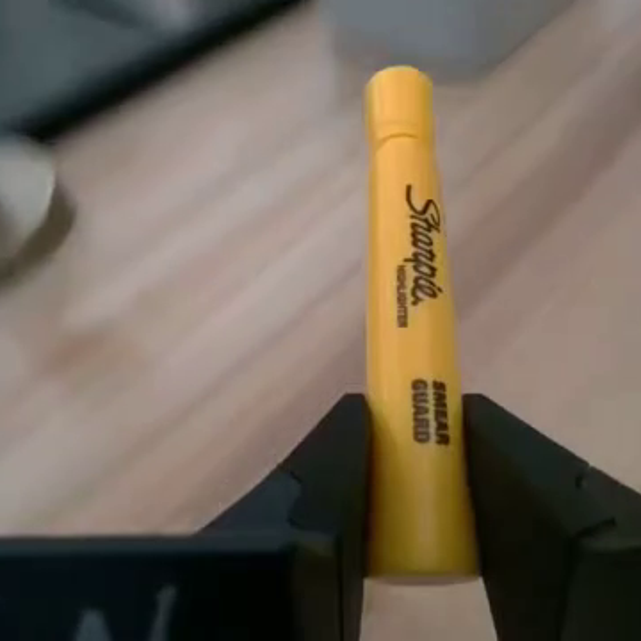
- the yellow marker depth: 8 cm
